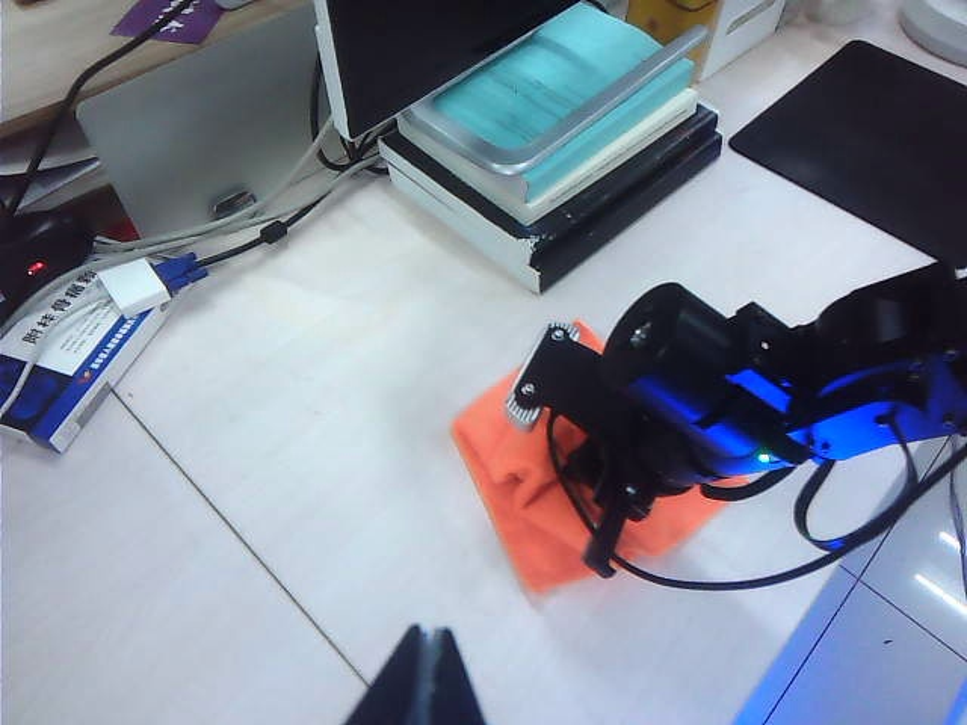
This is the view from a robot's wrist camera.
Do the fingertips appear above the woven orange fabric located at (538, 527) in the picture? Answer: No.
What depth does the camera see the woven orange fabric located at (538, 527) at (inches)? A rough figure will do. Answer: 19 inches.
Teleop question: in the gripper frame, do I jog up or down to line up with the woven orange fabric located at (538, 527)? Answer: Down.
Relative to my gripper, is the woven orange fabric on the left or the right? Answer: Right.
